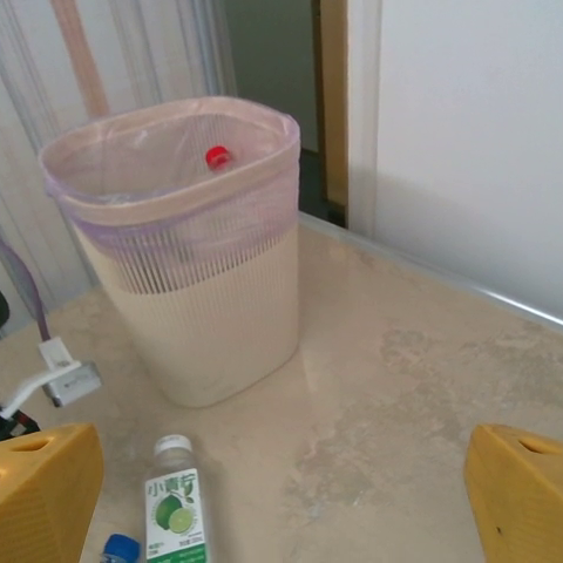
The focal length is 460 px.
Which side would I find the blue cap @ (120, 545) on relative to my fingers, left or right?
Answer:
left
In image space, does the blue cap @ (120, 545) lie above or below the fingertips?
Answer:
below
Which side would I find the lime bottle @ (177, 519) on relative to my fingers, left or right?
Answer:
left
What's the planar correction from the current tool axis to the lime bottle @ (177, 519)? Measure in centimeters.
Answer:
left by 9.9 centimeters; down by 32.3 centimeters
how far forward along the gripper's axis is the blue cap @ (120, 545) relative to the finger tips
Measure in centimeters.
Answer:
19.3 centimeters
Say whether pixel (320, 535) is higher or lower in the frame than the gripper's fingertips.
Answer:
lower
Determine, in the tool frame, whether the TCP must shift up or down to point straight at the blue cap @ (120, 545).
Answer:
down
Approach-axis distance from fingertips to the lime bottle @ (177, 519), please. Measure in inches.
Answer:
8.4 inches
